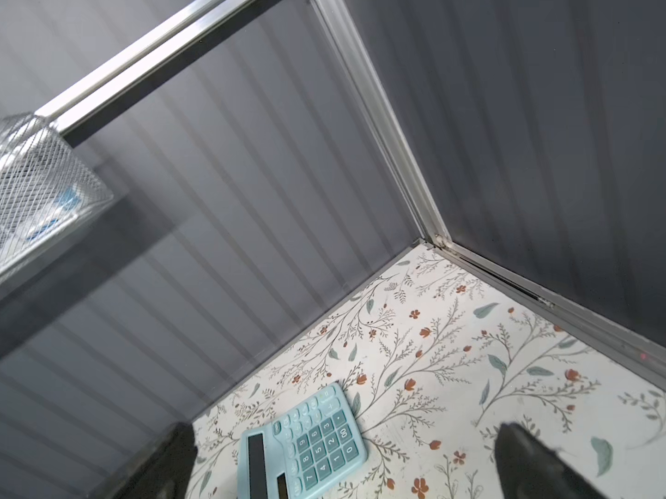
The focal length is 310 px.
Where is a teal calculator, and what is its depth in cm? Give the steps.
Position in the image: (298, 454)
Endpoints: (238, 492), (357, 426)
Size in pixels = √((357 - 238)² + (492 - 426)²) = 136 px
Physical size ≈ 14.7 cm
Distance from the camera = focal length × physical size / size in pixels = 310 × 14.7 / 136 = 33.5 cm
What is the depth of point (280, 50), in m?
0.458
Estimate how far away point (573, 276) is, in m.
0.353
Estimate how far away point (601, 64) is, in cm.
20.3
